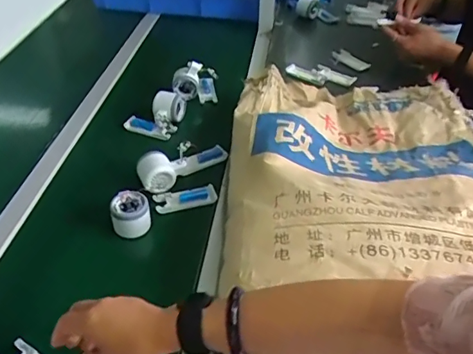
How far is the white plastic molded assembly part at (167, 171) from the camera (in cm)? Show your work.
Opposite edges: (142, 184), (220, 146)
Real size ≈ 15.8 cm
Size in the image = √((220 − 142)² + (184 − 146)²) = 87 px
Focal length ≈ 480 px
Distance from the camera = focal length × real size / size in the image = 480 × 15.8 / 87 = 87.2 cm
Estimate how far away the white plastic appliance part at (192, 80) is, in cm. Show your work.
Opposite edges: (172, 78), (217, 78)
Real size ≈ 10.1 cm
Size in the image = 217 − 172 = 45 px
Distance from the camera = focal length × real size / size in the image = 480 × 10.1 / 45 = 107.7 cm
